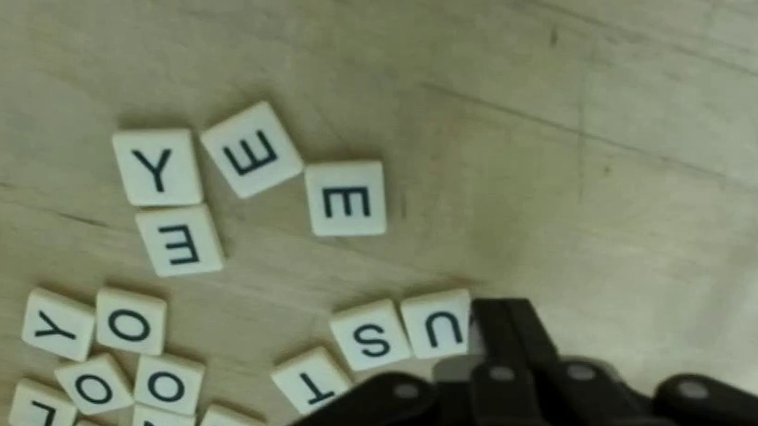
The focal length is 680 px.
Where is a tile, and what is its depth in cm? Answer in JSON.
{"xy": [247, 144], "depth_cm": 16.0}
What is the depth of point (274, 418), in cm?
21.1
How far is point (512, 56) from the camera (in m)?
0.149
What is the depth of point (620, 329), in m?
0.185
